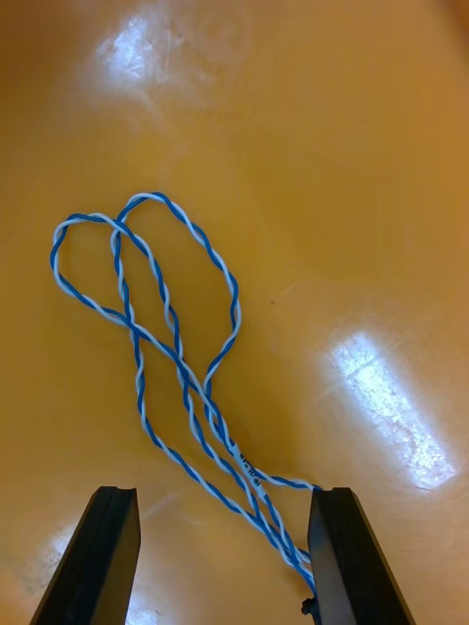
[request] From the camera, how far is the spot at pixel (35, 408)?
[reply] The camera is 0.118 m from the spot at pixel (35, 408).
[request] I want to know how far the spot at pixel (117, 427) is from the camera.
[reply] It's 0.119 m away.
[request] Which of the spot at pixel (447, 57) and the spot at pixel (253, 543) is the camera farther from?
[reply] That's the spot at pixel (253, 543).
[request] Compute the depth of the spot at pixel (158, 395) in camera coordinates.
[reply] It's about 0.117 m away.
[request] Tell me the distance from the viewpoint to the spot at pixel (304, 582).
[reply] Somewhere near 0.128 m.
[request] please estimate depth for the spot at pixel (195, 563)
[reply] 0.127 m, roughly.
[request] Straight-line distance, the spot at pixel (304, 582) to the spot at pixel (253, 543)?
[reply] About 0.023 m, straight-line.
